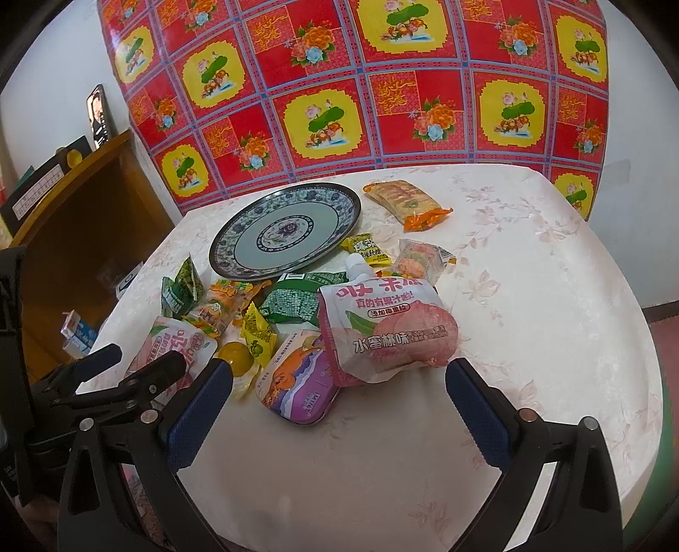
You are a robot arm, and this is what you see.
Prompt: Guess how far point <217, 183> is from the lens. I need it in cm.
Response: 43.3

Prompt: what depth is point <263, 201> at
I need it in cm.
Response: 33.1

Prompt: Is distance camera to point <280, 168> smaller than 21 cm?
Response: No.

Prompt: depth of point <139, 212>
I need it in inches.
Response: 17.8

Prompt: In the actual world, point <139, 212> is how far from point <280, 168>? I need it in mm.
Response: 366

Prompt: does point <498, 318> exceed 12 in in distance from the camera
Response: No.

